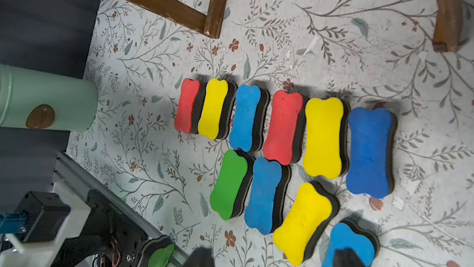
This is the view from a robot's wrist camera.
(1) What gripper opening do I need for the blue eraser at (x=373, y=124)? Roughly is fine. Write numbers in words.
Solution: Thirty-three millimetres.
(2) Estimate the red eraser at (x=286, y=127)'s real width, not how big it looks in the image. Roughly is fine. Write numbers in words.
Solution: Thirty-eight millimetres.
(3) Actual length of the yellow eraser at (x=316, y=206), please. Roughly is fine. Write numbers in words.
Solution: Seventy-one millimetres.
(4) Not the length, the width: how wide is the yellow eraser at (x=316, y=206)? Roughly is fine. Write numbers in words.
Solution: Thirty-six millimetres.
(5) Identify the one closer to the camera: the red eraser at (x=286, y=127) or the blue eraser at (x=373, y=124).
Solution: The blue eraser.
